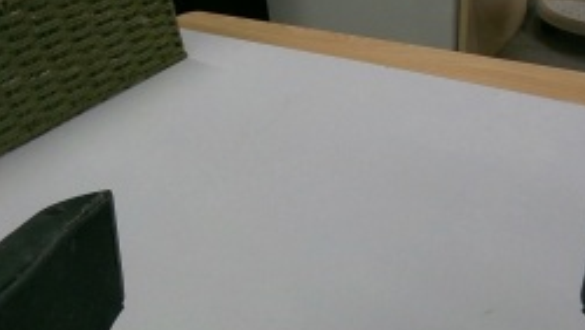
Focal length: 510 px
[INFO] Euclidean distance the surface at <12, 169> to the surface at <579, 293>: 16.6 inches.
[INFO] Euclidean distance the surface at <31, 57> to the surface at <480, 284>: 16.0 inches.
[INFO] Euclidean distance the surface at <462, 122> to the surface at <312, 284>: 7.4 inches.
